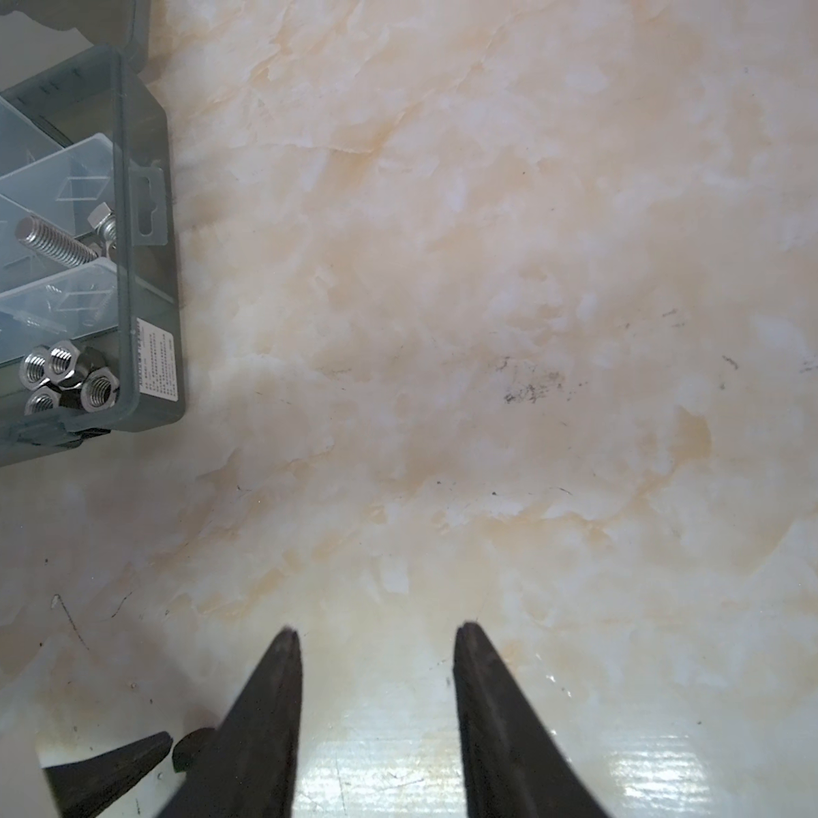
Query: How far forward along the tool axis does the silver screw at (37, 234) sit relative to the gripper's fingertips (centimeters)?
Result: 18.2
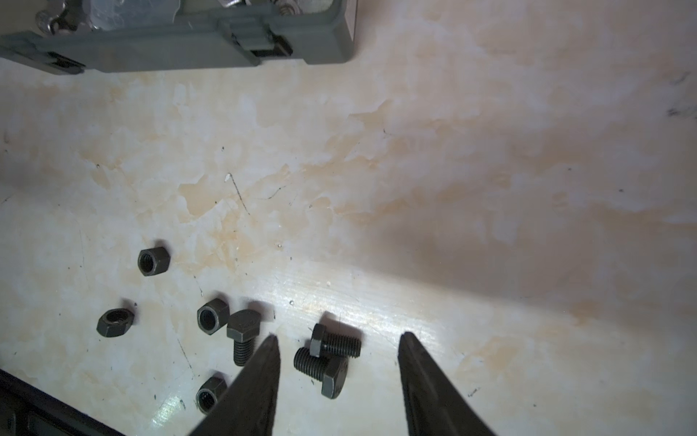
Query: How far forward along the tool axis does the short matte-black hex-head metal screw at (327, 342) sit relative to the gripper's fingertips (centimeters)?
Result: 4.2
